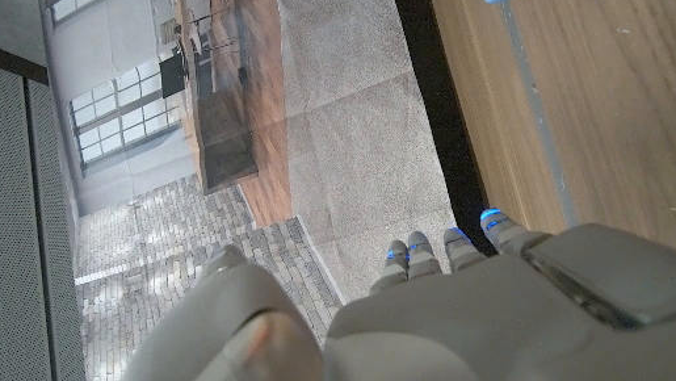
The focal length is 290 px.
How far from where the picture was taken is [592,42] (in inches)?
6.39

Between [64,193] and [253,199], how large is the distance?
0.48m

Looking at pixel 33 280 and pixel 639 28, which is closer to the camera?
pixel 639 28

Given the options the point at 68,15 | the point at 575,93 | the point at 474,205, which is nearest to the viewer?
the point at 575,93

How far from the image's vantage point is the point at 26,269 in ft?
3.32

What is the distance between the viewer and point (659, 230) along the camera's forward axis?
0.14 m

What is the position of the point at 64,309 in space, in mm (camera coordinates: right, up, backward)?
(-975, -392, -1045)

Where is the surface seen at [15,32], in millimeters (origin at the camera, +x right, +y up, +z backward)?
(-1253, 562, -1180)

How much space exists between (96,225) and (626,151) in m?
0.83

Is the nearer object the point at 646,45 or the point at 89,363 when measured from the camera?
the point at 646,45

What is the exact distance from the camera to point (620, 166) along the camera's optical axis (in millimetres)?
162

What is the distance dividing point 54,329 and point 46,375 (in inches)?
5.14

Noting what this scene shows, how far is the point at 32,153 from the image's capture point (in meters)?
1.18

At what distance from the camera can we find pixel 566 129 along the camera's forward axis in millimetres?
206

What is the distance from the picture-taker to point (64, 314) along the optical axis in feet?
3.41

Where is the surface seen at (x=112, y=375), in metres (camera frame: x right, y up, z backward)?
(-0.457, -0.344, -0.586)

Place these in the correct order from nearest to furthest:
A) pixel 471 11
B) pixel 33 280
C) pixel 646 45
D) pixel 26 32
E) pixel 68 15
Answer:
1. pixel 646 45
2. pixel 471 11
3. pixel 68 15
4. pixel 33 280
5. pixel 26 32

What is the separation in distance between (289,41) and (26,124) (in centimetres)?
133.7

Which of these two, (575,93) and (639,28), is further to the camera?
(575,93)

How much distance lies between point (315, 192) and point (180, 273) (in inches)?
12.20

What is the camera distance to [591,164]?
0.19m

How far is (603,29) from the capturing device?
0.503ft

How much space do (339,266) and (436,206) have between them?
0.18 meters
